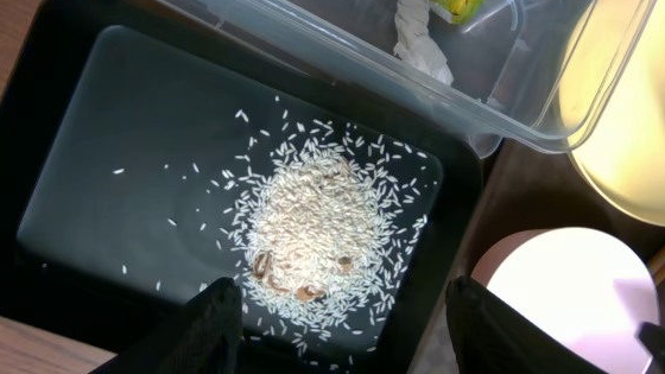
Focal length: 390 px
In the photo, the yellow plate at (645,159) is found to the right of the gripper.
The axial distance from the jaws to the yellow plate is 187 mm.
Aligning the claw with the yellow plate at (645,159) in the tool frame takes 227 mm right and 52 mm down.
